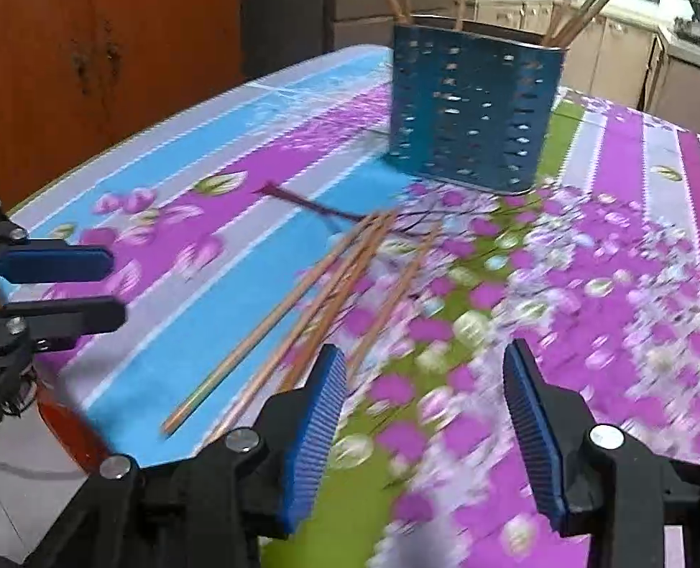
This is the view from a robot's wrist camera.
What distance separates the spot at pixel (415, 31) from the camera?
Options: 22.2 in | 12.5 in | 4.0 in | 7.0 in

12.5 in

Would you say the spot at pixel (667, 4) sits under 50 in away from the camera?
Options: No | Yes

No

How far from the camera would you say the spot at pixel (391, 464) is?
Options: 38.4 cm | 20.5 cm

20.5 cm

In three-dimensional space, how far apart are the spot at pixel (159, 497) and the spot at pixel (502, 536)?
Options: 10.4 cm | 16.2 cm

16.2 cm

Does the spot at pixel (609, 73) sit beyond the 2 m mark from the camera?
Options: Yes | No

Yes

